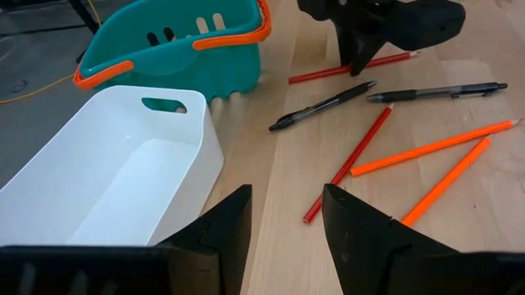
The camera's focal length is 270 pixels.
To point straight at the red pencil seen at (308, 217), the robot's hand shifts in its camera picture down.
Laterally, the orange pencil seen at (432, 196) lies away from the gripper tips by thirteen centimetres right.
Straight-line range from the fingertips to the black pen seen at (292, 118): twenty-one centimetres.
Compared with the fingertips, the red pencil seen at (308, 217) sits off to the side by three centimetres right.
